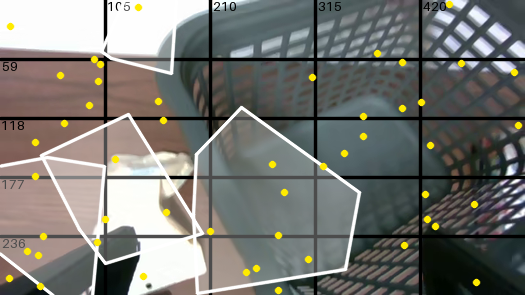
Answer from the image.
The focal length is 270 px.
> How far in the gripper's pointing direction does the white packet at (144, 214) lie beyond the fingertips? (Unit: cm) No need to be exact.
22
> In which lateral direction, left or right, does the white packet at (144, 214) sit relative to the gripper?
left
